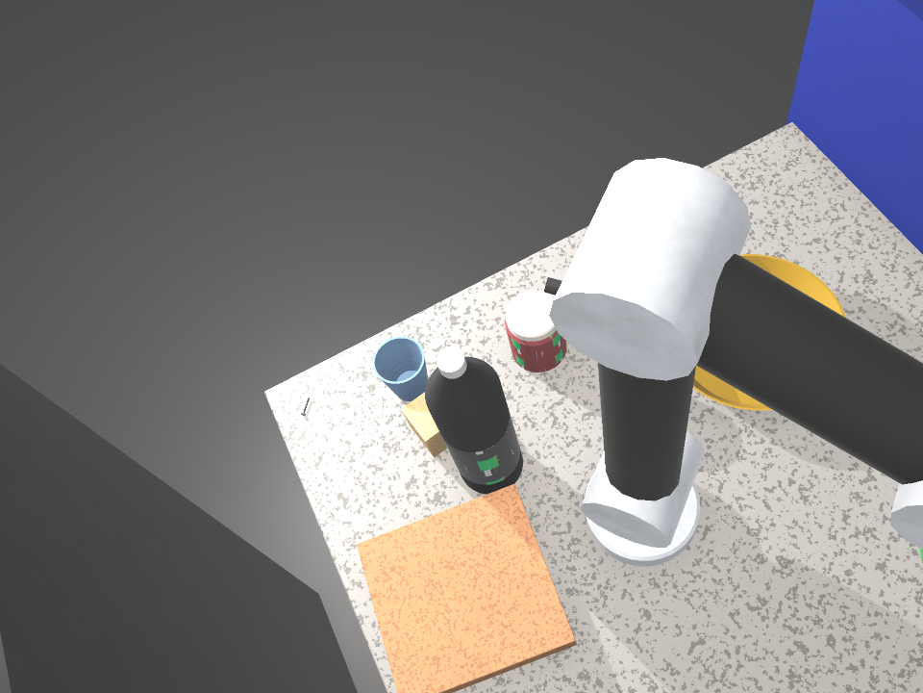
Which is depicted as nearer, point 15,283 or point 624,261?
point 624,261

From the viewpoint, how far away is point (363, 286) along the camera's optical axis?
8.175 ft

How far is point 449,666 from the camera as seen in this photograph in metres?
1.044

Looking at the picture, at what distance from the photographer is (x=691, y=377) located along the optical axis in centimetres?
73.0

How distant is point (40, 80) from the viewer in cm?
316.1

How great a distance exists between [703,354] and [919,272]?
772 millimetres

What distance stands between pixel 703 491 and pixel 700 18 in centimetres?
209.3

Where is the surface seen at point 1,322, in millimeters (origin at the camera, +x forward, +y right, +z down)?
(2654, -1402, -72)

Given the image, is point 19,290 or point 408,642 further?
point 19,290

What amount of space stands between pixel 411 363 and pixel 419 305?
1.181 metres

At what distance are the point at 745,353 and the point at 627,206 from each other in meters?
0.130

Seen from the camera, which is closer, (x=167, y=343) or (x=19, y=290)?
(x=167, y=343)

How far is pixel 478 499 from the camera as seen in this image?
1.137m

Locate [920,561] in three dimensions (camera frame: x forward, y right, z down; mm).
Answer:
(1038, 547, 256)

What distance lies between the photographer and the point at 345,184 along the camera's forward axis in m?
2.684

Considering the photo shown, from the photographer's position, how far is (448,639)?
1059 mm

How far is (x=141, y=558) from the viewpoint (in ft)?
3.781
